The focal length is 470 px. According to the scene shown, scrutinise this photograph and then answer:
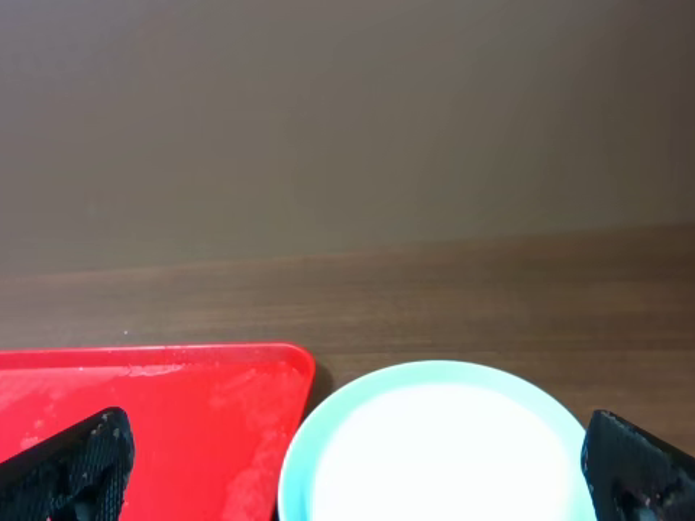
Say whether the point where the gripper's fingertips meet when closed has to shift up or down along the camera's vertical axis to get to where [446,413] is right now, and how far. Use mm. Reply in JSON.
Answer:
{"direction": "down", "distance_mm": 73}

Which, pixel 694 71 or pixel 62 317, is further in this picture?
pixel 62 317

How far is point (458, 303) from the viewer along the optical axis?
47.5 cm

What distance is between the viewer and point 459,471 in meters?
0.290

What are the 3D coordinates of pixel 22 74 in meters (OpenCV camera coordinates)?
(-0.406, -0.233, 0.589)

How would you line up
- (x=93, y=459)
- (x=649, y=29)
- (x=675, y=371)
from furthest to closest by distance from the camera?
(x=649, y=29)
(x=675, y=371)
(x=93, y=459)

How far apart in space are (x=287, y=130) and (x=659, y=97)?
42.9cm

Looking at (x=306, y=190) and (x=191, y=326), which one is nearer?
(x=191, y=326)

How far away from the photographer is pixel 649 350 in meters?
0.370

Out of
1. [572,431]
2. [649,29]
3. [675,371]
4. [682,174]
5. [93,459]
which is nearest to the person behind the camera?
[93,459]

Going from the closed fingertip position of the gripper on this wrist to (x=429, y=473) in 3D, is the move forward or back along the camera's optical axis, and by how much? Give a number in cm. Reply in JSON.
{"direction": "forward", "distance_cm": 19.7}

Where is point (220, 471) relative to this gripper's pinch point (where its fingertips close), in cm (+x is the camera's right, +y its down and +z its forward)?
(-8.9, 11.0, 22.8)

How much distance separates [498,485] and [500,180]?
393mm

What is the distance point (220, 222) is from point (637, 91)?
0.534m

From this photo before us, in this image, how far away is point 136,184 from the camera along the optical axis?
0.638m

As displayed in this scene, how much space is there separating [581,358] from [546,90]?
313 mm

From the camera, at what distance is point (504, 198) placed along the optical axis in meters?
0.587

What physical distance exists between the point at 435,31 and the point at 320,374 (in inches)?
15.12

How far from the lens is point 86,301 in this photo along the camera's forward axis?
0.611 metres

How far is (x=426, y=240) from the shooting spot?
0.624 metres

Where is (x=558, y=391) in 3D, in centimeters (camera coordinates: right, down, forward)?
(15.7, 9.8, 34.6)

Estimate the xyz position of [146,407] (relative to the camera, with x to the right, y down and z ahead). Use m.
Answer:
(-0.168, 0.124, 0.397)

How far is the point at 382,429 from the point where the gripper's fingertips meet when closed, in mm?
245

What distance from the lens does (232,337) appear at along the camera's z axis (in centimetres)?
47.8

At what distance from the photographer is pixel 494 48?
1.678ft

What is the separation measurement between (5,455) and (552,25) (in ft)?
2.113

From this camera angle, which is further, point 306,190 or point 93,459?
point 306,190
